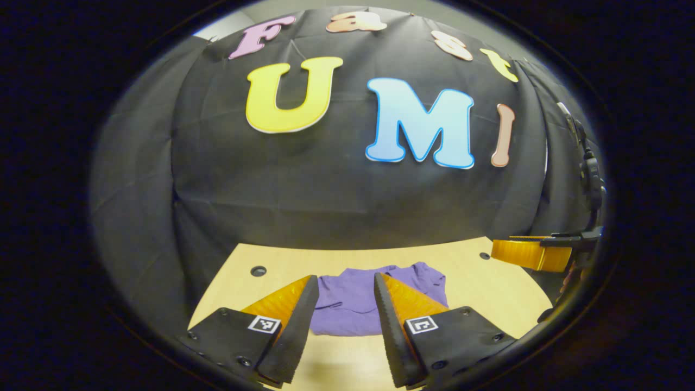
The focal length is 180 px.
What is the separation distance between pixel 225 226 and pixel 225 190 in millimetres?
192

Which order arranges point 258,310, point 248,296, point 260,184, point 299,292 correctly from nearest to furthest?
point 258,310
point 299,292
point 248,296
point 260,184

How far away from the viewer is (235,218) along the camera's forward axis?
61.6 cm

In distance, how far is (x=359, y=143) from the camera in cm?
52.5

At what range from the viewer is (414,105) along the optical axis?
1.517 ft

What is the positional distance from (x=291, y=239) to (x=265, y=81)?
0.696m

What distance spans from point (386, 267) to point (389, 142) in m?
0.478

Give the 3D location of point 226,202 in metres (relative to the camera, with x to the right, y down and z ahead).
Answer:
(-0.496, 0.007, 0.590)

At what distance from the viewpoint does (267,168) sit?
1.795 feet

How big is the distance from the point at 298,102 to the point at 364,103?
21.4cm

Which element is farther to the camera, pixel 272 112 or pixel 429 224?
pixel 429 224

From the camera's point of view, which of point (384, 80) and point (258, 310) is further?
point (384, 80)

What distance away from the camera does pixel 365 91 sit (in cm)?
45.8

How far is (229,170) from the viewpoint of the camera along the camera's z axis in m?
0.542

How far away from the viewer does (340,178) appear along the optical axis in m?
0.566

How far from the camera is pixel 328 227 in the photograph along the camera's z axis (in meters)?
0.628

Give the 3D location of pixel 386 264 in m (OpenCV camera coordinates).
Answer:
(0.146, 0.267, 0.592)

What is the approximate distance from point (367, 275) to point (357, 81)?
0.723 metres

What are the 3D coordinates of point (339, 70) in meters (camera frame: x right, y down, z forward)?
(-0.026, -0.498, 0.427)

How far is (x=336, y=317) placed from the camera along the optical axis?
1.155ft

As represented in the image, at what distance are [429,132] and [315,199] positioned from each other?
0.474 m

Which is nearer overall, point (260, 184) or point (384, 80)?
point (384, 80)

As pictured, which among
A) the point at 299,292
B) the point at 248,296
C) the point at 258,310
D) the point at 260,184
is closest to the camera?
the point at 258,310
